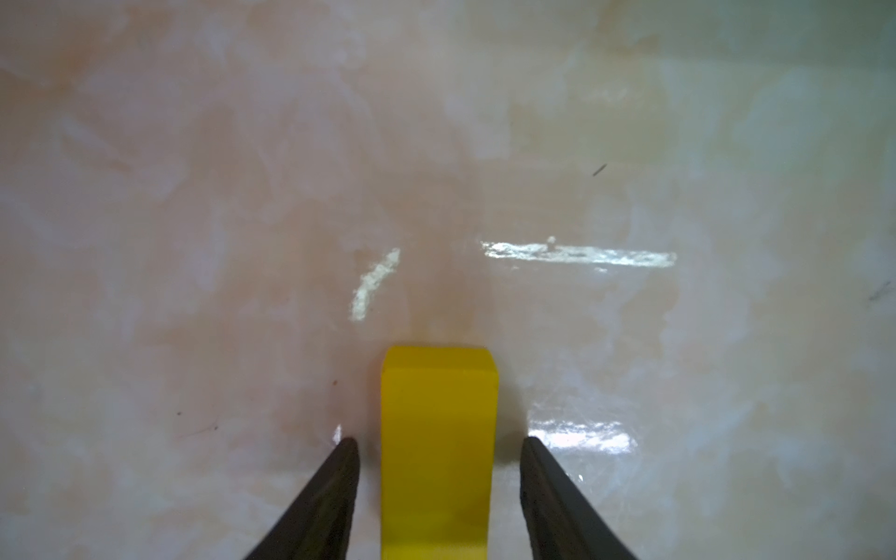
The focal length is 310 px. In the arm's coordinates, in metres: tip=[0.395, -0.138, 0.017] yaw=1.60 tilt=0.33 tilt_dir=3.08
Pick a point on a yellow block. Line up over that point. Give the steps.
Yellow block: pixel (440, 383)
Spot straight below the gripper: (443, 451)
Offset right in the image ≈ -0.001 m
Offset up in the image ≈ 0.027 m
Image right, in the arm's axes = (cos(yaw), sin(yaw)) = (cos(1.60), sin(1.60)) = (-0.029, 1.000)
Image up, in the arm's axes = (-sin(yaw), cos(yaw)) = (-1.000, -0.029)
Move = offset right · image right + offset up · image up = -0.001 · (-0.029, 1.000) + 0.027 · (-1.000, -0.029) = (-0.027, -0.002) m
Target = tip + move = (0.395, -0.138) + (-0.027, -0.002) = (0.368, -0.140) m
Length of the move = √((-0.027)² + (-0.002)²) = 0.027 m
Already lined up (within 0.02 m)? 0.027 ≥ 0.02, so no
